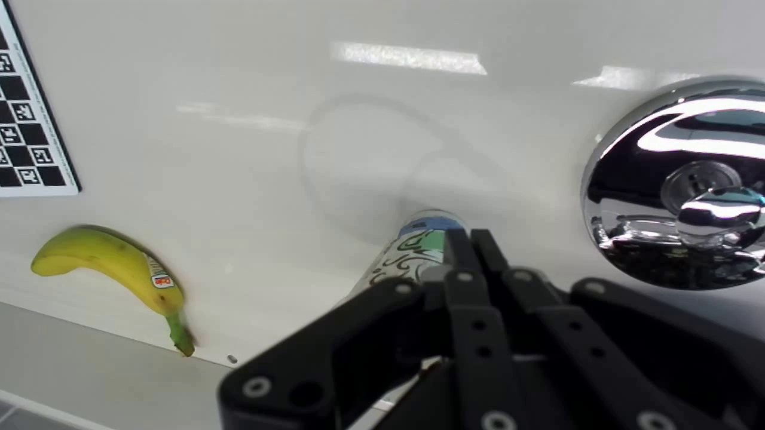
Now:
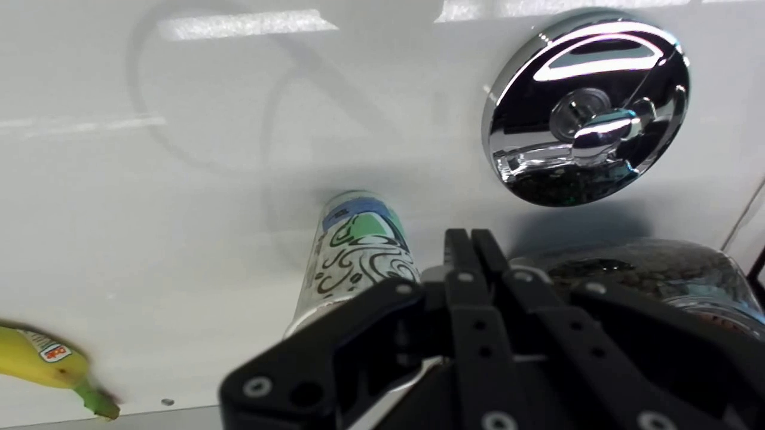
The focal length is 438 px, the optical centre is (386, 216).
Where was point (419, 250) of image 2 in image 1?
hidden
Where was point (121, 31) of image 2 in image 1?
[282, 25]
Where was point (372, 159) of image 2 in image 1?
[463, 182]
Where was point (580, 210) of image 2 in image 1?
[684, 298]
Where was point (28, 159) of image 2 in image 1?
[189, 115]
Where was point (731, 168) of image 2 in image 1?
out of view
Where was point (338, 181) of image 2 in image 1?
[426, 196]
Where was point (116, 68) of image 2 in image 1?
[270, 54]
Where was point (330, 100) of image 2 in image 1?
[437, 117]
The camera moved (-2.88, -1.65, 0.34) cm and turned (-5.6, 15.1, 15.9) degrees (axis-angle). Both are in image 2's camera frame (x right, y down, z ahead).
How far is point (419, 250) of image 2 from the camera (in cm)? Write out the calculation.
Same point in image 1: hidden, so can't triangulate
Depth by eye ≈ 35.3 cm
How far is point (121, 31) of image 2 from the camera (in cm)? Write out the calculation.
Same point in image 1: (282, 25)
Lens distortion: small
Corrected for the turn = (282, 25) rotated by (5.6, -15.1, -15.9) degrees = (74, 4)
Disparity in x = 74 - 121 = -47 px
Pixels from centre = 74 - 386 = -312 px
Depth = (focal length * move right - pixels from centre * move ahead) / disparity = (438 * (-2.88) - (-312) * 0.34) / (-47) = (-1261.44 - (-106.08)) / (-47) = -1155.36 / (-47) = 24.6 cm
